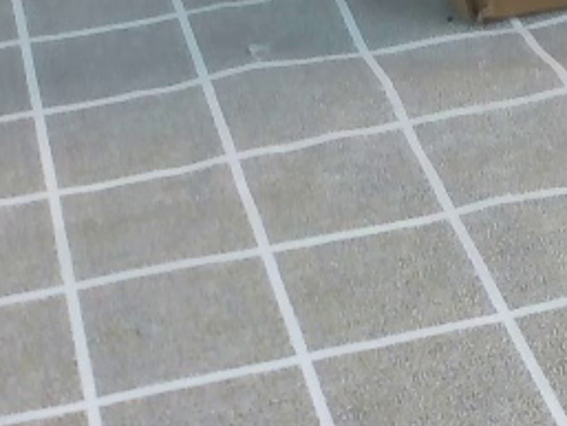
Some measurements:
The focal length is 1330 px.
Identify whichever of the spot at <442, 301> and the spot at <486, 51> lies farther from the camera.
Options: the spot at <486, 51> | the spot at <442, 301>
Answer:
the spot at <486, 51>
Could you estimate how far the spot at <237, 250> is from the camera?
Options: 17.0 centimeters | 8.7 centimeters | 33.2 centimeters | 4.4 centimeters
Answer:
33.2 centimeters
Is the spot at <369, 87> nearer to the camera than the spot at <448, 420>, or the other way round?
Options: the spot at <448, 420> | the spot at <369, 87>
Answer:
the spot at <448, 420>
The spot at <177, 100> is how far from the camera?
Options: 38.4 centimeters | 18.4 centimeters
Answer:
38.4 centimeters
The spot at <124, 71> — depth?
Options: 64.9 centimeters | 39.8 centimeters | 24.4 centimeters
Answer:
39.8 centimeters
